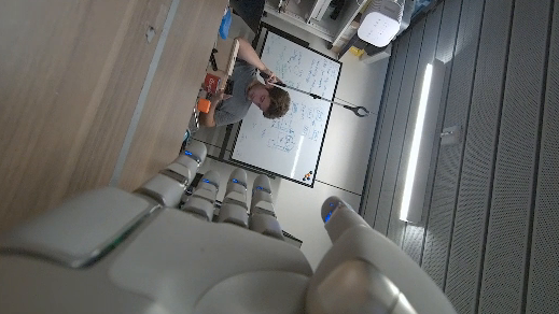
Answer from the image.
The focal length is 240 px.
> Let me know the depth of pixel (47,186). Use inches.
6.6 inches
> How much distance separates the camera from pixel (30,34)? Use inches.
5.0 inches
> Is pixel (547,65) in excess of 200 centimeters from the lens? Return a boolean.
False
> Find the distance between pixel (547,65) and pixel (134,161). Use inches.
77.1 inches
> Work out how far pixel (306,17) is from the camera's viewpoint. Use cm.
246.4 centimeters
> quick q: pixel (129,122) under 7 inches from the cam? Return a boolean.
False
